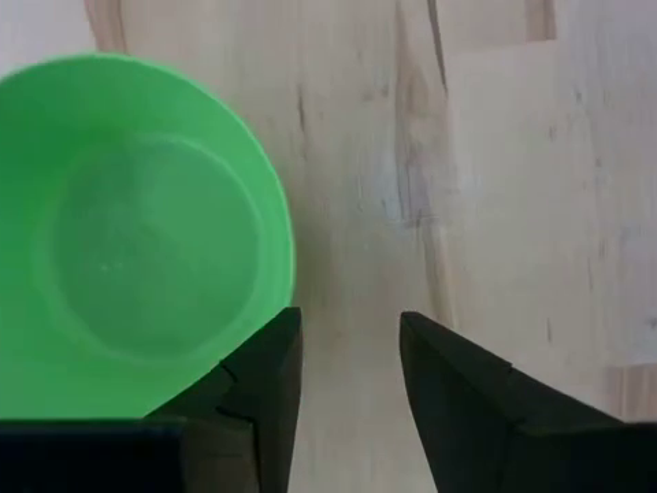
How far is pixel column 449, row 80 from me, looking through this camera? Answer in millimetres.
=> 171 millimetres.
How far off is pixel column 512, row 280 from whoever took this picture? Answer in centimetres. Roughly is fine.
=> 17 centimetres.
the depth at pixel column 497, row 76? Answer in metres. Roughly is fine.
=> 0.17 metres.
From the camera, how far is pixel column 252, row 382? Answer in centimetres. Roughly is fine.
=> 7 centimetres.
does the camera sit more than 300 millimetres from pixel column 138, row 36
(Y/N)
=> N.
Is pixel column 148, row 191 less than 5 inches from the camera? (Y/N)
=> N.
